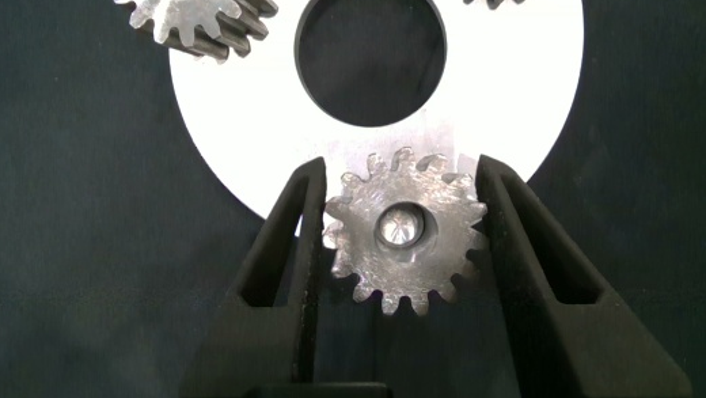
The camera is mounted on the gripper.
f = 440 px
Figure out whether the smaller gear located at <405, 235> or the white disc located at <516, 97> is nearer the camera.
Answer:
The smaller gear is the nearer one.
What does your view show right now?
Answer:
I see a toothed metal gear between my black gripper fingers, over a bright disc with a large round hole, with parts of other gears at the top edge.
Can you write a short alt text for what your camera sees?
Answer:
A metal gear between two black gripper fingers, with a pale ring-shaped plate on a dark surface behind it.
Give me the depth of the spot at <668, 330>.
Answer:
The spot at <668, 330> sits about 16.0 cm away.
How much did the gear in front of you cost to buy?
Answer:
I can't tell the gear's price from a photo.
Please verify whether the lens is less than 10 cm from the spot at <498, 127>. (yes/no)
Answer:
no
